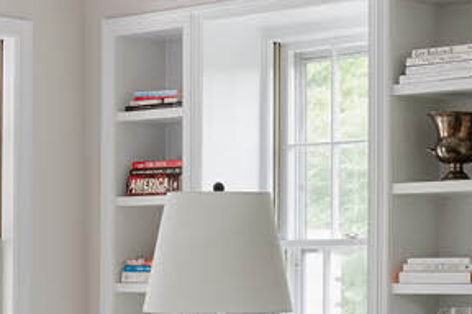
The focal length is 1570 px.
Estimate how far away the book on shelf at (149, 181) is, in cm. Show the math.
Endpoints: (125, 184), (181, 181)
Actual size ≈ 22.2 cm
Size in the image = sqrt((181 - 125)^2 + (184 - 181)^2) = 56 px
Depth = focal length * actual size / size in the image = 1570 * 22.2 / 56 = 622.4 cm
